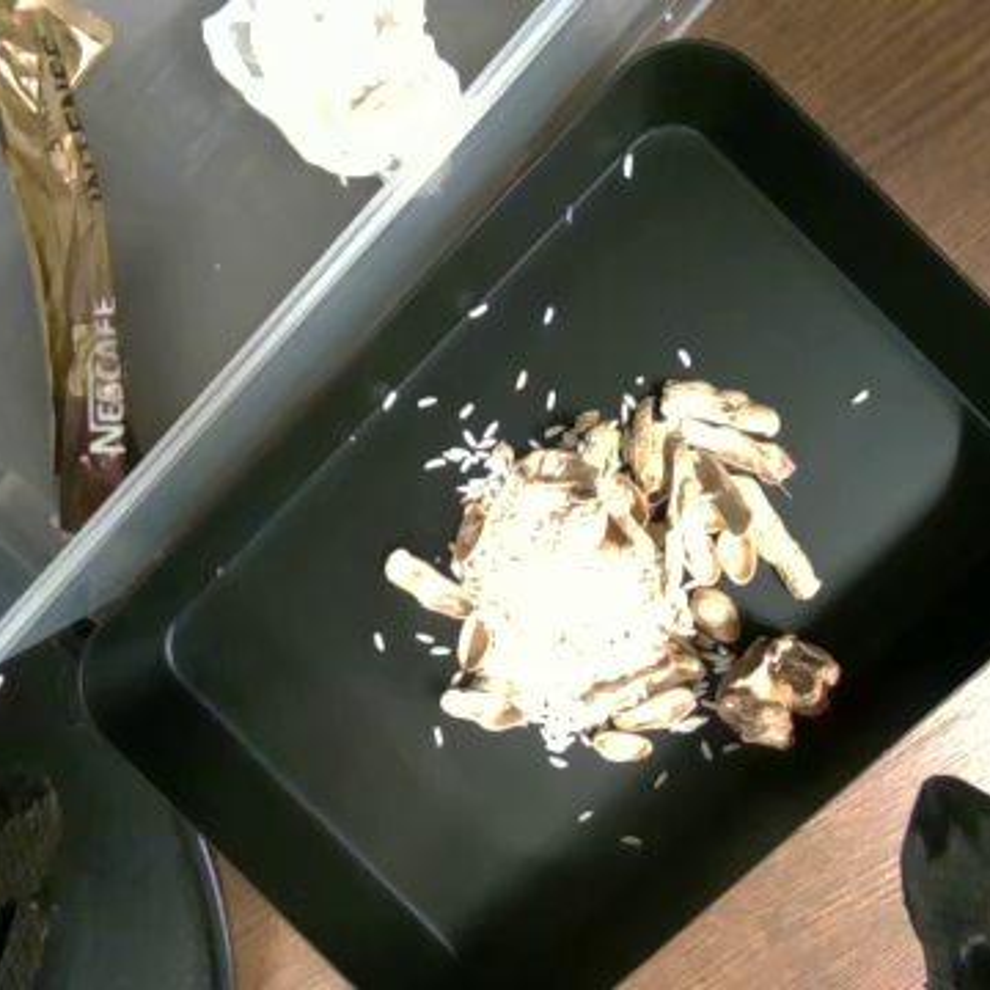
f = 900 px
Question: what sideways move puts the gripper in line with the crinkled gold-brown wrapper at <34, 122> (cm)?
Answer: 13.8 to the left

Question: From the wrist camera view, how far is the black tray at <738, 257> from the fingertips (cm)?
Answer: 23.0

Question: how far till the fingertips are even with the crinkled gold-brown wrapper at <34, 122>
Answer in cm.
Answer: 22.4

